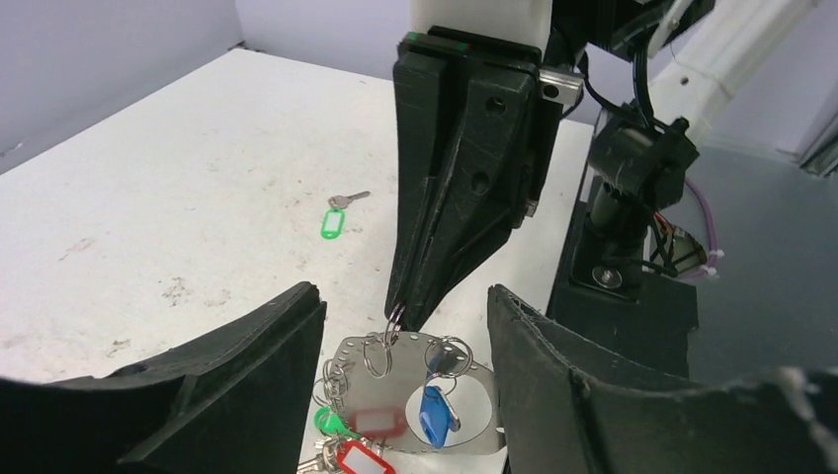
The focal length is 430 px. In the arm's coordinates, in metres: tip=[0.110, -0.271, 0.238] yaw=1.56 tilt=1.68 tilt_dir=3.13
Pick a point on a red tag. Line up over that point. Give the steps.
Red tag: at (388, 419)
Where the gripper would land: below the image
Error right in the image: about -0.006 m
Error up in the image: about 0.004 m
Image right, in the arm's axes = (cos(yaw), sin(yaw)) = (cos(1.56), sin(1.56)) = (0.011, 1.000)
Image up, in the arm's axes = (-sin(yaw), cos(yaw)) = (-1.000, 0.011)
Move = error right * image right + error up * image up = -0.006 * (0.011, 1.000) + 0.004 * (-1.000, 0.011) = (-0.004, -0.006) m
New position = tip + move = (0.110, -0.271) + (-0.004, -0.006) = (0.106, -0.277) m
Distance to move = sqrt((-0.004)^2 + (-0.006)^2) = 0.007 m
Already lined up (within 0.02 m)? 0.007 < 0.02, so yes
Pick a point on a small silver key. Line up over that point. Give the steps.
Small silver key: at (339, 201)
Where the gripper would land: below the image
Error right in the image: about -0.086 m
Error up in the image: about 0.318 m
Image right, in the arm's axes = (cos(yaw), sin(yaw)) = (cos(1.56), sin(1.56)) = (0.011, 1.000)
Image up, in the arm's axes = (-sin(yaw), cos(yaw)) = (-1.000, 0.011)
Move = error right * image right + error up * image up = -0.086 * (0.011, 1.000) + 0.318 * (-1.000, 0.011) = (-0.319, -0.083) m
New position = tip + move = (0.110, -0.271) + (-0.319, -0.083) = (-0.209, -0.354) m
Distance to move = sqrt((-0.319)^2 + (-0.083)^2) = 0.330 m
Already lined up (within 0.02 m)? 0.330 >= 0.02, so no
